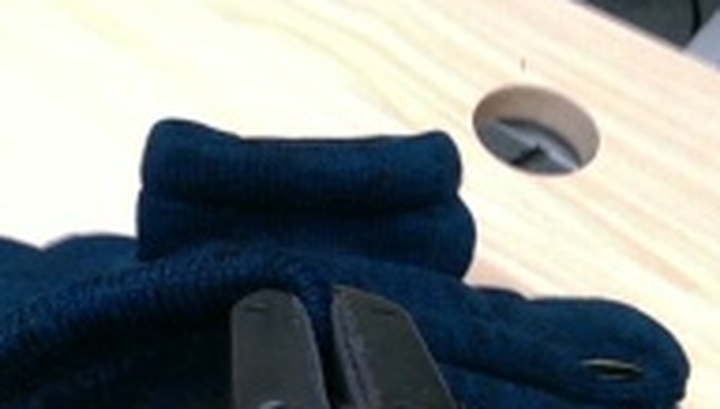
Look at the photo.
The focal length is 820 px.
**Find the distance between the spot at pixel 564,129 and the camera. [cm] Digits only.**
36.3

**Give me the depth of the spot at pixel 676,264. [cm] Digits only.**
31.0

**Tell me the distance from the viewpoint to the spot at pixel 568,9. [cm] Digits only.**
39.6

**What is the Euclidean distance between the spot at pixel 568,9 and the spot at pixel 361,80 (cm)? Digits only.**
10.9

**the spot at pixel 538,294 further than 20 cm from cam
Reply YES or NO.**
YES

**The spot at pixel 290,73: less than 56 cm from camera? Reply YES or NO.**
YES

